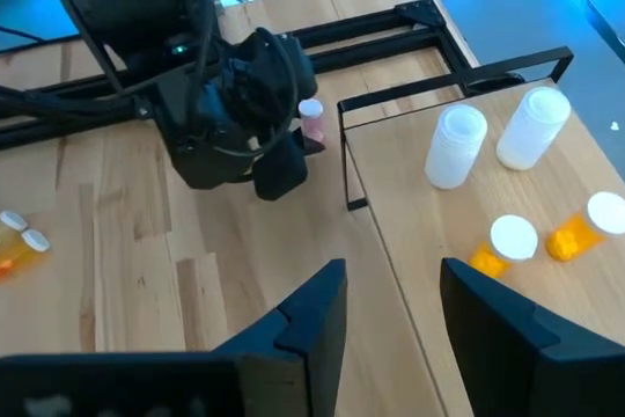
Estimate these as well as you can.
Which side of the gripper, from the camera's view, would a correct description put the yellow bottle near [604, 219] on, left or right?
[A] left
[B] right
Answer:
[B]
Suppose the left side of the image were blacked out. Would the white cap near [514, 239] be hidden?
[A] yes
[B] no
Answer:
[B]
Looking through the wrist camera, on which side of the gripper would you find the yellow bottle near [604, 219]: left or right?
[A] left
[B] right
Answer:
[B]
